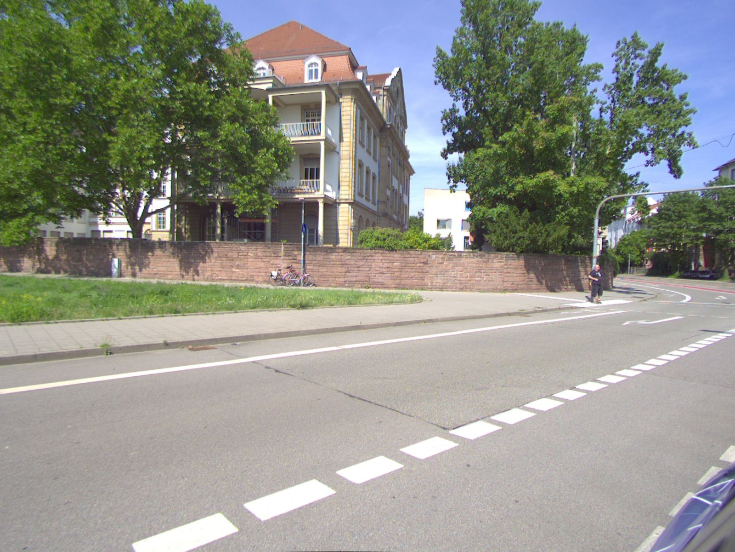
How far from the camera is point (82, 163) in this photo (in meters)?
25.8

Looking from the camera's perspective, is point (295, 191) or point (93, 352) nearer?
point (93, 352)

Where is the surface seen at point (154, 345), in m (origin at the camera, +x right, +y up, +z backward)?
(-3.87, -1.22, -8.07)

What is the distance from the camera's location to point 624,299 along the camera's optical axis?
2579cm

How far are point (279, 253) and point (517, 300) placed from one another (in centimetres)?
1252

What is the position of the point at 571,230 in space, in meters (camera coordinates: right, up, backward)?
(12.86, 2.76, -29.62)

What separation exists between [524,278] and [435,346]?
2068 centimetres

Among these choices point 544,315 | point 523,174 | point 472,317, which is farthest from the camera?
point 523,174

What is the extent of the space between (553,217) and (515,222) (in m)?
2.86

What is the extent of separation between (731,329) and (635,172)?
17707mm

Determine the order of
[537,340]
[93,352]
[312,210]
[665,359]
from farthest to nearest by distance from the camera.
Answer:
[312,210]
[537,340]
[665,359]
[93,352]

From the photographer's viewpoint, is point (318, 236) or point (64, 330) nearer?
point (64, 330)

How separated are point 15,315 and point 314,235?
97.4ft

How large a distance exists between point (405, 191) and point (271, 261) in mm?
47003

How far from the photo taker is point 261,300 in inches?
526

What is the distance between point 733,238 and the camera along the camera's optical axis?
235 ft

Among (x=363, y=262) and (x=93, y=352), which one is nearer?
(x=93, y=352)

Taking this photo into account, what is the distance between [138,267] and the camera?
26.9 meters

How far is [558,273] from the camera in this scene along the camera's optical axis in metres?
29.7

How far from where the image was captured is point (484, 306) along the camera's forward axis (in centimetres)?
1754

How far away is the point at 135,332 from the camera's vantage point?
8.88 metres

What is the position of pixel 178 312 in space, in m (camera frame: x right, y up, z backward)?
(-4.82, -0.89, -11.39)

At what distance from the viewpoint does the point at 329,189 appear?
36.9 meters
